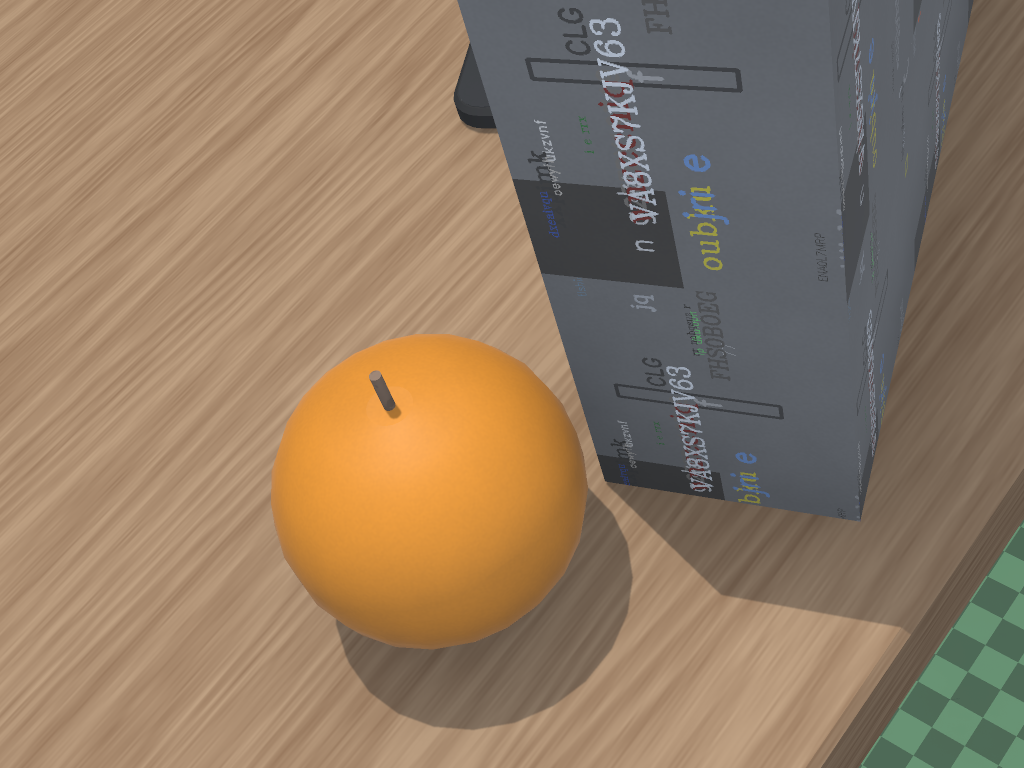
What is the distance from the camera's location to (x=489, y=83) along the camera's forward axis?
0.820 ft

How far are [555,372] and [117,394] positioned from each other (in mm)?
122

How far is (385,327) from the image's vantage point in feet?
1.290

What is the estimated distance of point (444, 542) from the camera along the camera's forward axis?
0.287m

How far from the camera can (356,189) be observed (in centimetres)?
42.8

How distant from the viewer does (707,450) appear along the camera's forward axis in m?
0.323

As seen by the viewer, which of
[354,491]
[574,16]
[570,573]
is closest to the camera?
[574,16]

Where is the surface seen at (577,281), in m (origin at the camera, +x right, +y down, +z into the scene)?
(0.013, -0.020, 0.288)

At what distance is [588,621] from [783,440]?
60 millimetres

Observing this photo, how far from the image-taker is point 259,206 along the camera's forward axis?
17.04 inches

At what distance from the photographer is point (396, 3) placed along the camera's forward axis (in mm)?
477

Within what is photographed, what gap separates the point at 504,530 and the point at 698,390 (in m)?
0.051

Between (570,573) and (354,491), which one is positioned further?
(570,573)

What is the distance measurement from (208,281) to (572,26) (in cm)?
21.0

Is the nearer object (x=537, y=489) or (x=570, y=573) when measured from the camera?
(x=537, y=489)

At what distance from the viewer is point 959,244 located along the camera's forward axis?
0.368m

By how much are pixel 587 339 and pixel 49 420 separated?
0.172 m

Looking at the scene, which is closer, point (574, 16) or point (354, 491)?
point (574, 16)

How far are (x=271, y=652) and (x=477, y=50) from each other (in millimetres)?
160

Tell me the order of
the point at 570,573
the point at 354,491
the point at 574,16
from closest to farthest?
the point at 574,16 < the point at 354,491 < the point at 570,573

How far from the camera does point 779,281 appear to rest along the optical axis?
0.881 feet

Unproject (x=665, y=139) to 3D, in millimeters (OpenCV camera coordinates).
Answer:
(26, -41, 248)

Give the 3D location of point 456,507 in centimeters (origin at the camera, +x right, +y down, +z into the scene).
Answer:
(-1.1, 2.4, 28.7)
